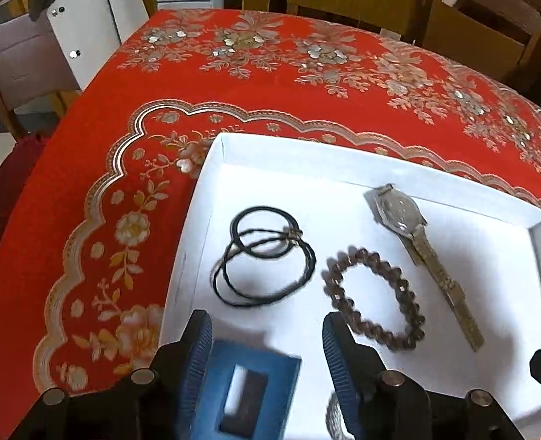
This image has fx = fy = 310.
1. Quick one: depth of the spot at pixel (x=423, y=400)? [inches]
Somewhere near 2.5 inches.
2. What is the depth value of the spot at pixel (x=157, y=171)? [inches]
The depth is 9.2 inches.
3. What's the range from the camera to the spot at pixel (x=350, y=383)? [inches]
Somewhere near 3.0 inches.
